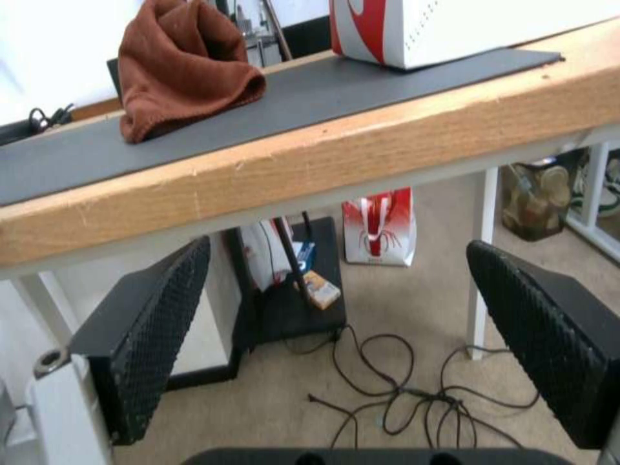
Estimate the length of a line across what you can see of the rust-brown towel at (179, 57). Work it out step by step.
Real size ≈ 12.4 cm
Opposite edges: (119, 79), (241, 35)
Size in the image = √((241 - 119)² + (79 - 35)²) = 130 px
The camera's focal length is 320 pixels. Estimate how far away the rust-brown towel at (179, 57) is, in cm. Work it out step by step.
Depth = focal length × real size / size in the image = 320 × 12.4 / 130 = 30.5 cm
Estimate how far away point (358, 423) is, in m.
0.927
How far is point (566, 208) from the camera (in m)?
1.359
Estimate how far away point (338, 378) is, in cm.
105.5
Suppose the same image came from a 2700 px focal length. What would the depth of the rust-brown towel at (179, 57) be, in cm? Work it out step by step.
Depth = focal length × real size / size in the image = 2700 × 12.4 / 130 = 257.5 cm
